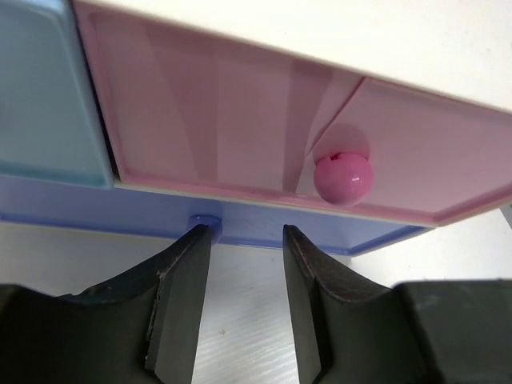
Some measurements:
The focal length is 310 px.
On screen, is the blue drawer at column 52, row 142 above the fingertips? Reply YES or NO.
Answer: YES
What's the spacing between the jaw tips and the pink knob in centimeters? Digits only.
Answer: 6.7
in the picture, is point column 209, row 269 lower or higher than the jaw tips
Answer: lower
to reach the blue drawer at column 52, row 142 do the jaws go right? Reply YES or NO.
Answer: NO
